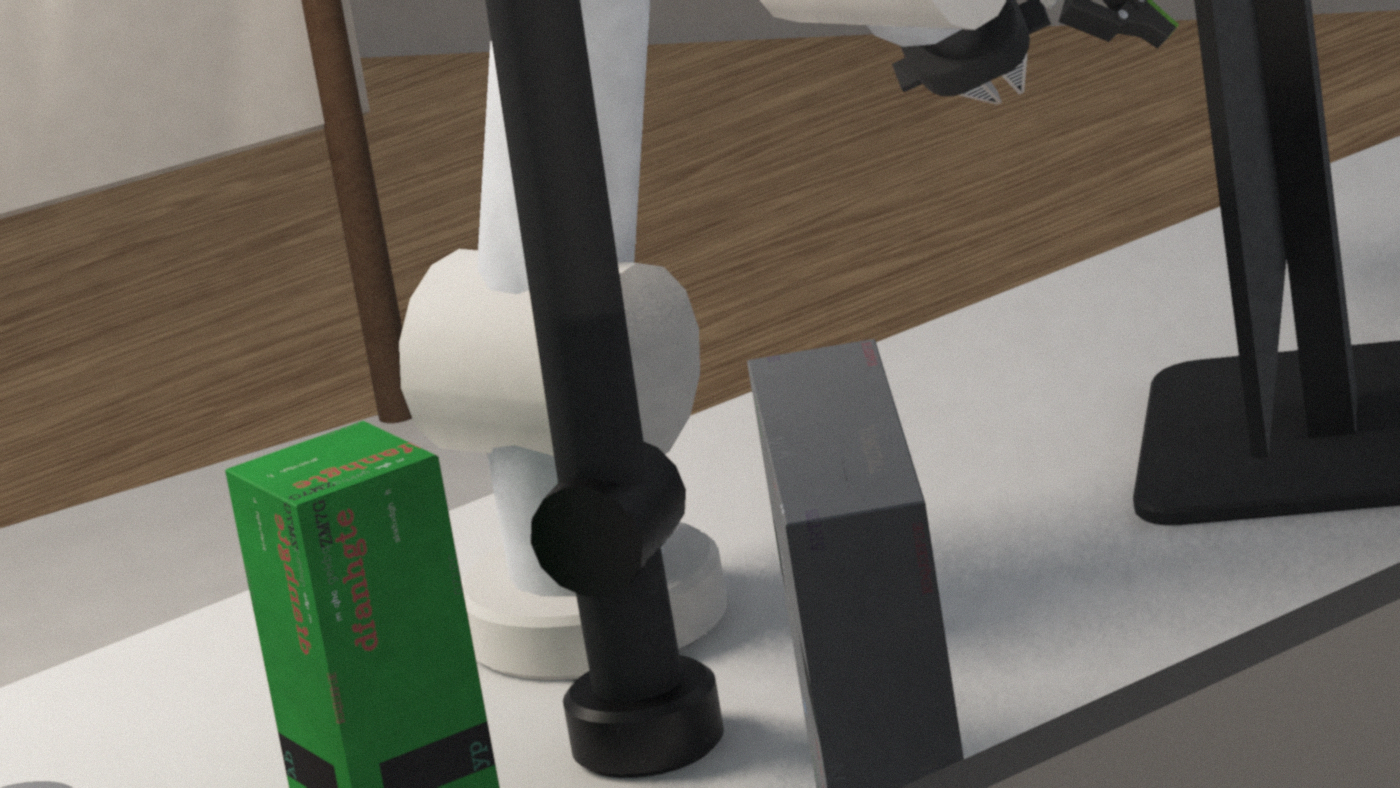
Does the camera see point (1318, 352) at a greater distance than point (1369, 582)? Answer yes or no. yes
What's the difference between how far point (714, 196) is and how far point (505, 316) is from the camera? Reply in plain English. Roughly 9.5 ft.
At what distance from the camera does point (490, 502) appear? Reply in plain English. Somewhere near 9.1 ft.
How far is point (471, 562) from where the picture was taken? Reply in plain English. 8.8 ft from the camera.
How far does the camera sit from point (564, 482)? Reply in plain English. Roughly 7.8 ft.
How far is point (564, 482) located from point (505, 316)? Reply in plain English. It comes to 0.5 ft.
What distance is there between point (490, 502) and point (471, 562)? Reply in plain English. They're about 0.3 ft apart.
